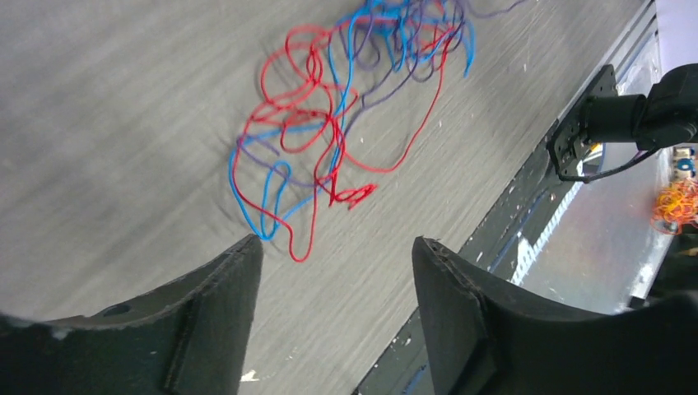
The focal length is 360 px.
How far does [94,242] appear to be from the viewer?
0.632 feet

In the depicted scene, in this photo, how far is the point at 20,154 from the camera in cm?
17.1

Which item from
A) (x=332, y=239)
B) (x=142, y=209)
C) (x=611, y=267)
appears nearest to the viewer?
(x=142, y=209)

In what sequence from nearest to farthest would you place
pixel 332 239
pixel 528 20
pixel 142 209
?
pixel 142 209 < pixel 332 239 < pixel 528 20

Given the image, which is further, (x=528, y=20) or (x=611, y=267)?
(x=611, y=267)

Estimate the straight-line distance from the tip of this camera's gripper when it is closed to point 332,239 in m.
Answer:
0.136

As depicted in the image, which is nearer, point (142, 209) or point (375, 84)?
point (142, 209)

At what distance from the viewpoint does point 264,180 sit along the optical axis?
24.5cm

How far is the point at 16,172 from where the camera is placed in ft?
0.561

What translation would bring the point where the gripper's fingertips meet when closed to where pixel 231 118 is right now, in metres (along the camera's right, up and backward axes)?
(-0.072, 0.070, -0.078)

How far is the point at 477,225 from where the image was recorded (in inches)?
15.67

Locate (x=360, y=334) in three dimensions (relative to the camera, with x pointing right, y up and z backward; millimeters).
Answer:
(11, -121, -315)

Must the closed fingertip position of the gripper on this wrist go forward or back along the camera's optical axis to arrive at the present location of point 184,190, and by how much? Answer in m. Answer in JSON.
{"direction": "forward", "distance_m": 0.067}

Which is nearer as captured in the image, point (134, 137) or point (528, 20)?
point (134, 137)

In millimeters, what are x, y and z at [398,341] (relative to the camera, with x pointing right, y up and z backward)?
(48, -139, -344)

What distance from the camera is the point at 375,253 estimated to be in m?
0.313

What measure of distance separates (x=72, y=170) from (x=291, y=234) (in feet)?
0.444

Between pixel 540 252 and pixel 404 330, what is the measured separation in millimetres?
255

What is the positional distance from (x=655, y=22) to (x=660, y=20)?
0.011m

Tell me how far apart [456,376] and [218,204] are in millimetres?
181

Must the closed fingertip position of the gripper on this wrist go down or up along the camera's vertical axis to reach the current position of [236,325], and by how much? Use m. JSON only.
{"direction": "down", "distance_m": 0.021}

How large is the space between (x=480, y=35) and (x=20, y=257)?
1.308ft

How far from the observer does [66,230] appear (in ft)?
0.607

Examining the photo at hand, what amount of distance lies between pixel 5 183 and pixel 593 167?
25.97 inches

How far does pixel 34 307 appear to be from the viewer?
0.182 metres

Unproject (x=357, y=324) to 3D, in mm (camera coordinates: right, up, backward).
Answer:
(8, -111, -311)

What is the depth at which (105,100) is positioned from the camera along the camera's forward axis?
188 mm
